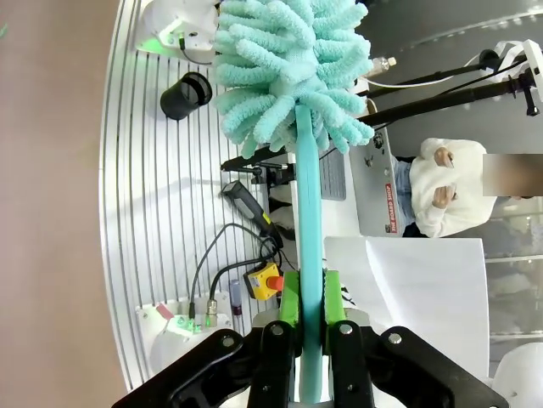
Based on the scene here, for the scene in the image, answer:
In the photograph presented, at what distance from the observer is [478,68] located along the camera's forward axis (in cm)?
88.6

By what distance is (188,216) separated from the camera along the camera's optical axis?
696mm

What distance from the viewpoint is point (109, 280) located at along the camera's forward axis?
0.54m

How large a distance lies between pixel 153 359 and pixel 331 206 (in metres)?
0.65

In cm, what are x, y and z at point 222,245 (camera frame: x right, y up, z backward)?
(-12.4, -8.9, -75.1)

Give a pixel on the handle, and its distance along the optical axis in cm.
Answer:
(311,246), 12.6 cm

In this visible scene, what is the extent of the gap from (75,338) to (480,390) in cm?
48.1

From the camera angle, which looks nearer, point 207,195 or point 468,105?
point 207,195

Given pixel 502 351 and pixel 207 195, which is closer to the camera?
pixel 207 195

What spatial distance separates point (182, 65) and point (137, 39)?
5.53 inches

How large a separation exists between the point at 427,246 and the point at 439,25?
2415 millimetres

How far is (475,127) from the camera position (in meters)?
1.90

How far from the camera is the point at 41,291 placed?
0.34 meters

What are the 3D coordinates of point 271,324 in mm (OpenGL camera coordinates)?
(0, -42, -108)

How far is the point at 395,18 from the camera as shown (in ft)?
7.35

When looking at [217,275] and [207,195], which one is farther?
[207,195]

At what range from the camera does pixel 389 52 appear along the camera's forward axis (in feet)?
7.64

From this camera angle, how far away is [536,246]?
67.79 inches
